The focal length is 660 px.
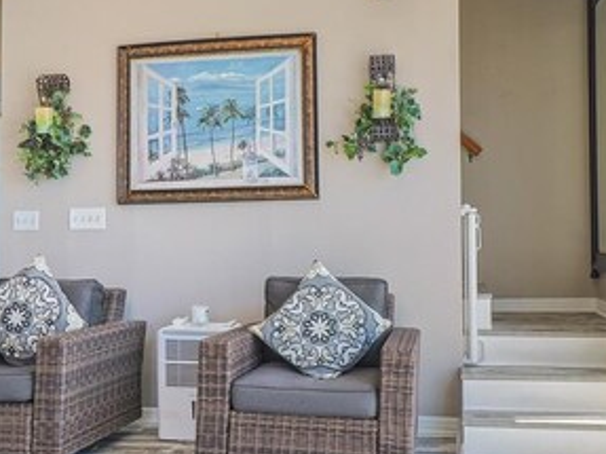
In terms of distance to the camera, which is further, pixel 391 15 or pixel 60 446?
pixel 391 15

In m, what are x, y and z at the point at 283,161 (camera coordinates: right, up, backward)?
(-0.11, 0.38, -3.86)

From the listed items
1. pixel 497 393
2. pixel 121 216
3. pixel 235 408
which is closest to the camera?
pixel 235 408

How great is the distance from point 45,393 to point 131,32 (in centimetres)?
221

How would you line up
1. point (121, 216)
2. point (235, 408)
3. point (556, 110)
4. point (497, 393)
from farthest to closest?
point (556, 110) > point (121, 216) > point (497, 393) > point (235, 408)

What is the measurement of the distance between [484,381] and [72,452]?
2079 mm

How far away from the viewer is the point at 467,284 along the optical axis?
3816 mm

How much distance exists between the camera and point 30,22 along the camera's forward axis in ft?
13.9

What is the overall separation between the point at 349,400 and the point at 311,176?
1473mm

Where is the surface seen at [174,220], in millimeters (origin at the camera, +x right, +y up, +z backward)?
(-774, 38, -4033)

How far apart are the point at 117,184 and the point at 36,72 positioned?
903 millimetres

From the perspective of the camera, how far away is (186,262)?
13.2 ft

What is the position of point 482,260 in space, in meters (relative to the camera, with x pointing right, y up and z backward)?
(1.41, -0.26, -5.12)

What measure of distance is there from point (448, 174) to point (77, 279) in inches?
88.9

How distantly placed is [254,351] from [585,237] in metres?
3.01

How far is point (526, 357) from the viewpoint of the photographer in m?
3.80

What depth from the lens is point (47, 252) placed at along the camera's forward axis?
420cm

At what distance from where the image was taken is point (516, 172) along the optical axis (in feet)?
16.6

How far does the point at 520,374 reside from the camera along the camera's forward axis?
352 cm

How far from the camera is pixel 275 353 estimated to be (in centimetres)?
321

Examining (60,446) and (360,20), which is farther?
(360,20)

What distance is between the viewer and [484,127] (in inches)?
201

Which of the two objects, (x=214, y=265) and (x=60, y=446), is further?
(x=214, y=265)
